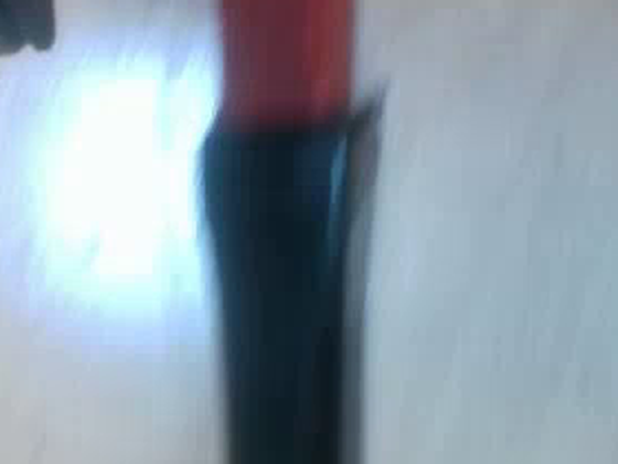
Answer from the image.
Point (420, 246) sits 23.9 centimeters from the camera.
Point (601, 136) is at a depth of 23.8 centimeters.
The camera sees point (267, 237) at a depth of 23.2 centimeters.
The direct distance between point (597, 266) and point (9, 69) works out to 10.9 centimeters.
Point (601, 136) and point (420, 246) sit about 3.8 centimeters from each other.
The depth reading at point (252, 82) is 23.1 centimeters.
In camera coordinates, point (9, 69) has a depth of 23.3 centimeters.
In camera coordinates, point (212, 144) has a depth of 23.4 centimeters.
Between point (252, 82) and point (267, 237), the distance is 2.7 centimeters.
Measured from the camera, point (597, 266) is 24.1 centimeters away.
